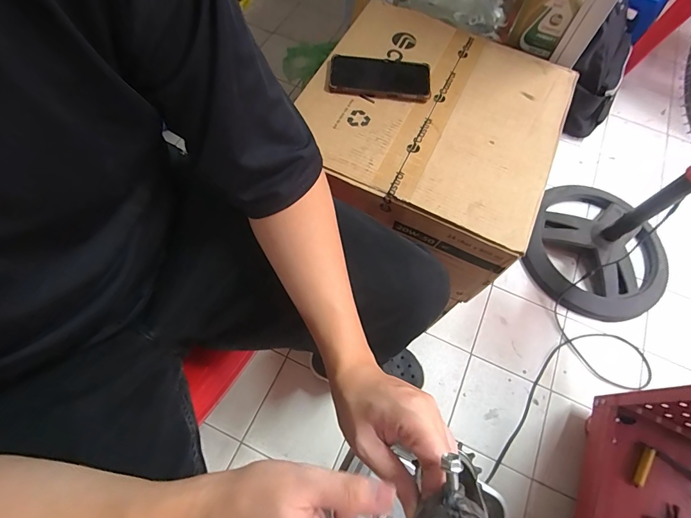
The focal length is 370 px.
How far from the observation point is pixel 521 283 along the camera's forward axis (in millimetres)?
1002

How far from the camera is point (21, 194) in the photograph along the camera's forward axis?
0.654ft

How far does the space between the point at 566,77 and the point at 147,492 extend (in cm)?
82.1

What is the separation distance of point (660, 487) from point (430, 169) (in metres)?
0.827

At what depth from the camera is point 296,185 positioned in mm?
327

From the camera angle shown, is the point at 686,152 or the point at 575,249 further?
the point at 686,152

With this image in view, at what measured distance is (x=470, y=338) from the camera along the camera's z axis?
36.41 inches

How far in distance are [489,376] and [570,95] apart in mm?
625

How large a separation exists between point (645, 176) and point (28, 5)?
1582 mm

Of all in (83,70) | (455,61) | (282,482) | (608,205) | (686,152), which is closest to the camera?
(83,70)

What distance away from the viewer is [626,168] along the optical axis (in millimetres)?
1249

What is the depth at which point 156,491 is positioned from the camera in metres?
0.240

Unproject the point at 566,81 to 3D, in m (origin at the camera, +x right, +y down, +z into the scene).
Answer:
(0.392, -0.314, 0.651)

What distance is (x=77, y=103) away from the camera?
0.189 m

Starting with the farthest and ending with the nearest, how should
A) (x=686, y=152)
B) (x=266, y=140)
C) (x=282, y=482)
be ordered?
1. (x=686, y=152)
2. (x=266, y=140)
3. (x=282, y=482)

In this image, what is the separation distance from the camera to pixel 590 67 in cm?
106.8

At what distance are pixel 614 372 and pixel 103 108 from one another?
114.3 centimetres

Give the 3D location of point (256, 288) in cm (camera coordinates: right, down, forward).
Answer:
(-9.5, 3.1, 39.4)

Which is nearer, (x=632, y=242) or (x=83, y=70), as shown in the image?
(x=83, y=70)

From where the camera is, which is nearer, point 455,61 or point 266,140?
point 266,140

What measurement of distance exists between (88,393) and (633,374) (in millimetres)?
1143

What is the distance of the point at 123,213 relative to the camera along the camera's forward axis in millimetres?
295

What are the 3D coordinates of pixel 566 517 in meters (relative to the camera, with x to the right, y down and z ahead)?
(0.473, 0.552, 0.786)
